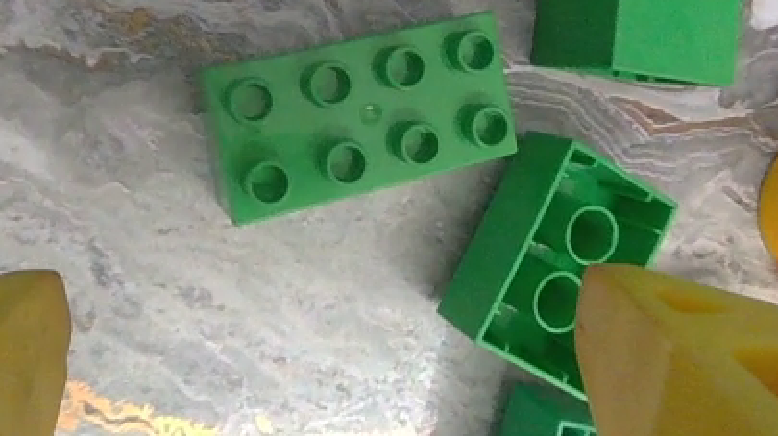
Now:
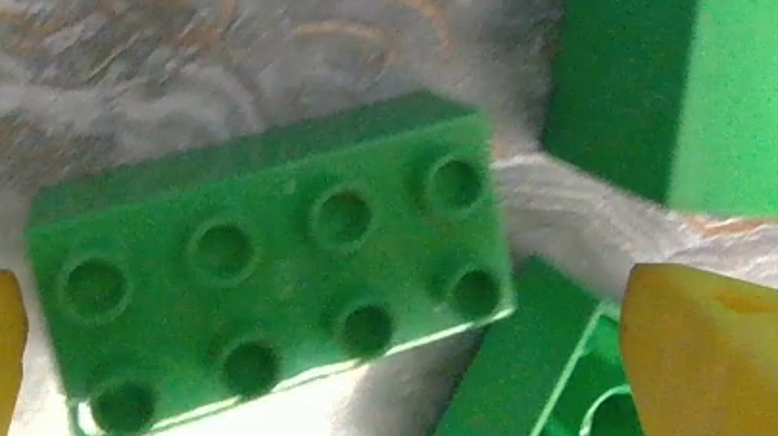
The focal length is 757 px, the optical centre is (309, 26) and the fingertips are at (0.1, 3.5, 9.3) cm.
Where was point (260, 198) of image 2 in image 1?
[353, 55]
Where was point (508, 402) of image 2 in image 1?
[512, 219]
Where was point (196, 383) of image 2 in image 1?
[314, 172]
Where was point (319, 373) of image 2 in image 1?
[390, 181]
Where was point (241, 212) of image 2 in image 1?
[342, 61]
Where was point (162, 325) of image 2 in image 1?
[293, 130]
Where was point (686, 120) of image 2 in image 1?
[621, 11]
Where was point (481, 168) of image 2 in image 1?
[494, 43]
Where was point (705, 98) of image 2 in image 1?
out of view
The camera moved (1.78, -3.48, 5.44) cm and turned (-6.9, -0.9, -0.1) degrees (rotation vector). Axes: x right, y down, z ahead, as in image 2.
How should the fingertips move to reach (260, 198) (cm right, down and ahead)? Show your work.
Match in image 1: (353, 55)
Lens distortion: small
Without the rotation = (353, 55) rotated by (6.9, 0.9, 0.1) degrees = (365, -36)
Shift in y = -36 - 198 = -234 px
Pixels from centre = -36 - 26 = -62 px
Depth = (focal length × move down - pixels from centre × move ahead) / shift = (757 × (-3.48) - (-62) × 5.44) / (-234) = (-2634.36 - (-337.28)) / (-234) = -2297.08 / (-234) = 9.8 cm
Right of the camera = (x - centre x) × depth / focal length = (260 - 309) × 9.8 / 757 = -0.6 cm
Down from the camera = (y - centre y) × depth / focal length = (198 - 26) × 9.8 / 757 = 2.2 cm
From the fingertips = (right, down, depth) - fingertips = (-0.6, 2.2, 9.8) - (0.1, 3.5, 9.3) = (-0.7, -1.3, 0.5) cm
Would closing now pinch that exact spot? maybe
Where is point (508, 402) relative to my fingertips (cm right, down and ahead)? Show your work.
Match in image 1: (512, 219)
Lens distortion: small
Without the rotation = (512, 219) rotated by (6.9, 0.9, 0.1) degrees = (520, 125)
Shift in y = 125 - 402 = -277 px
Pixels from centre = 125 - 26 = 99 px
Depth = (focal length × move down - pixels from centre × move ahead) / shift = (757 × (-3.48) - 99 × 5.44) / (-277) = (-2634.36 - 538.56) / (-277) = -3172.92 / (-277) = 11.5 cm
Right of the camera = (x - centre x) × depth / focal length = (508 - 309) × 11.5 / 757 = 3.0 cm
Down from the camera = (y - centre y) × depth / focal length = (402 - 26) × 11.5 / 757 = 5.7 cm
From the fingertips = (right, down, depth) - fingertips = (3.0, 5.7, 11.5) - (0.1, 3.5, 9.3) = (2.9, 2.2, 2.2) cm
Would closing now pinch that exact spot? no
